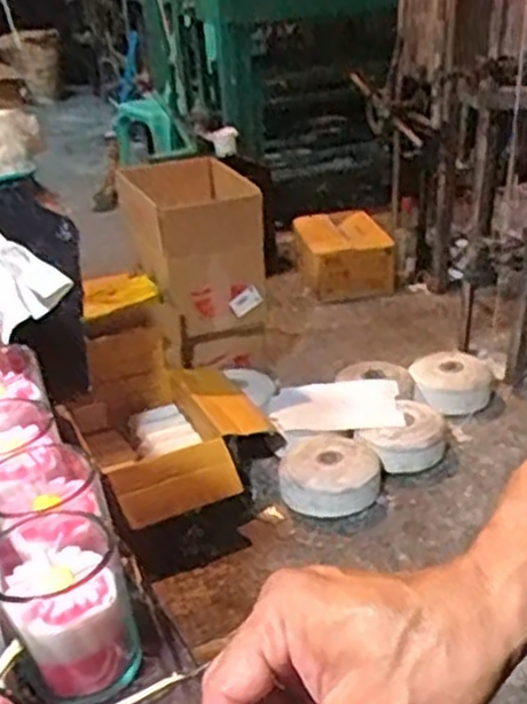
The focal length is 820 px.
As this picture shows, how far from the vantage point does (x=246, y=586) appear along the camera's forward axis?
59.93 inches

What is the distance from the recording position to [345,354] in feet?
7.386

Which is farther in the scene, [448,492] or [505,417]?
[505,417]

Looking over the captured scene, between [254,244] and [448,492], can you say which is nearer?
[448,492]

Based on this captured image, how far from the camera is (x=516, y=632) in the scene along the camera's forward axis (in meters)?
0.287

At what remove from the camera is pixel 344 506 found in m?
1.640

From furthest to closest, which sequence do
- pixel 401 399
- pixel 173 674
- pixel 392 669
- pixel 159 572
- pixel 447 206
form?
pixel 447 206, pixel 401 399, pixel 159 572, pixel 173 674, pixel 392 669

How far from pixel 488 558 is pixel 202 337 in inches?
67.67

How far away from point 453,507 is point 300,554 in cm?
34.4

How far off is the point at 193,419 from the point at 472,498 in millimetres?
623

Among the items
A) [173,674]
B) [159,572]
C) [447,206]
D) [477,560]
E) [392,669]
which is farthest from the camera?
[447,206]

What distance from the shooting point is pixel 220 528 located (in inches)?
64.14

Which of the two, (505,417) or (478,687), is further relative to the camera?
(505,417)

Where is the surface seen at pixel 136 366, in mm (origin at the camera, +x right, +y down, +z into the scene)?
(-282, 39, 1895)

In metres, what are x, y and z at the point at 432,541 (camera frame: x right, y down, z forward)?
(0.337, 0.377, 1.583)

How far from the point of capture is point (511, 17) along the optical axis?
1.782m

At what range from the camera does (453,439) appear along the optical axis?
1.845 meters

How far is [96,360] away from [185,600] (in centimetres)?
57.3

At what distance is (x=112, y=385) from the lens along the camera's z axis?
1.858 m

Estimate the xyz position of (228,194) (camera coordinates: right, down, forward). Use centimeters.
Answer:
(-7.6, -35.7, 200.5)

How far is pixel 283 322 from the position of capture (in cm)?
245.3

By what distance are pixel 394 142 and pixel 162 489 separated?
1.444m

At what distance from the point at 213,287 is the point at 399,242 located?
2.692 feet
